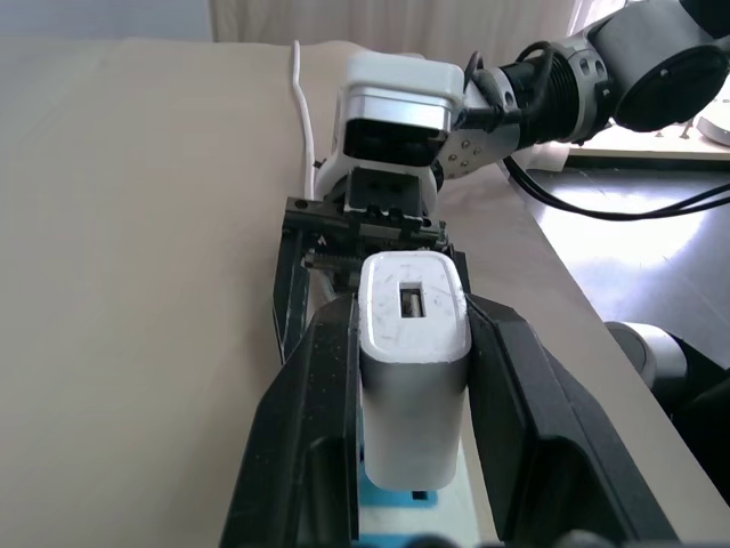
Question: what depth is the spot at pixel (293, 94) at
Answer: 17.9 inches

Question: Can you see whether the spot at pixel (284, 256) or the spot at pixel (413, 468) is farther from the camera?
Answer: the spot at pixel (284, 256)

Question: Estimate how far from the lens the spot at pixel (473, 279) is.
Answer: 10.5 inches

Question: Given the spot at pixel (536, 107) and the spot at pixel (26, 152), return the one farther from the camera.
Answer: the spot at pixel (26, 152)

